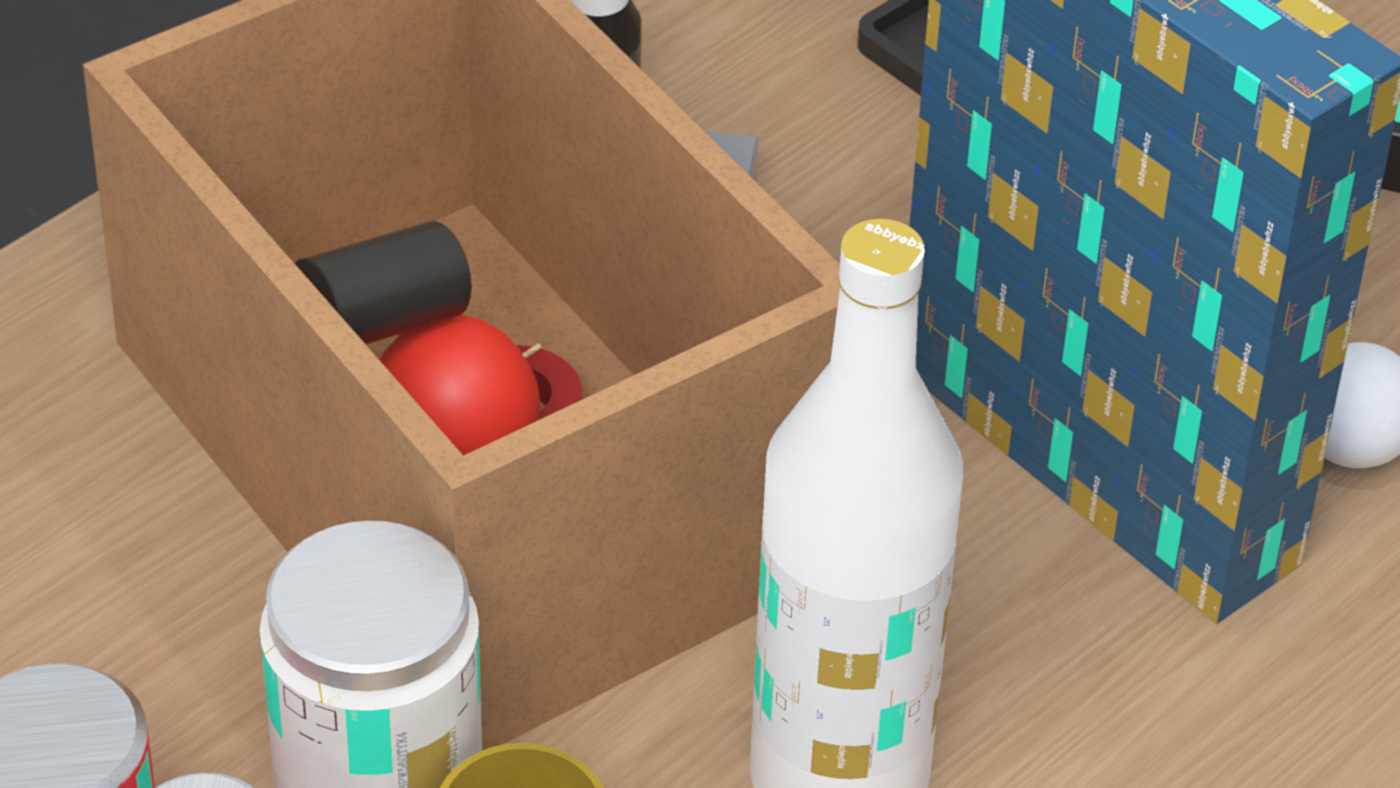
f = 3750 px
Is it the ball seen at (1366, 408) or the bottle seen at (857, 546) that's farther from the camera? ball
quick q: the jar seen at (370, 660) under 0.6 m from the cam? No.
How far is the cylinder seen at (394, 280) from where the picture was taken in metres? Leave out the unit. 1.59
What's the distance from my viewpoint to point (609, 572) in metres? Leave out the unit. 1.55
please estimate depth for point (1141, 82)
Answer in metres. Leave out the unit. 1.50
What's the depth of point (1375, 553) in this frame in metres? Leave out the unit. 1.67
